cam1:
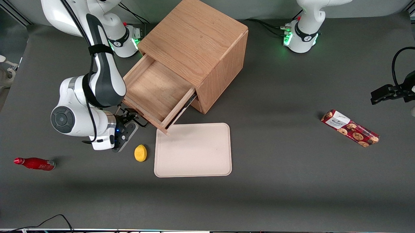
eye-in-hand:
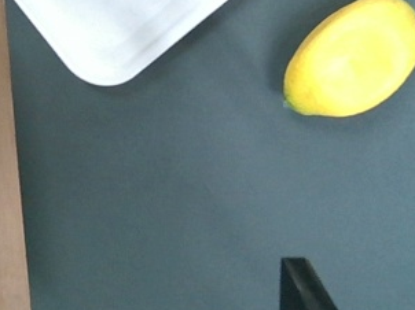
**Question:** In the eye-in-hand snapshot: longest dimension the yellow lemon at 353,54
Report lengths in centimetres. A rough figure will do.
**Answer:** 8 cm

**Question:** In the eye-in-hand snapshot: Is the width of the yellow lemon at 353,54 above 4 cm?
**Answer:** Yes

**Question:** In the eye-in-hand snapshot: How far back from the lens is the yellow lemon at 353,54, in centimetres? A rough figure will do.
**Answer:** 29 cm

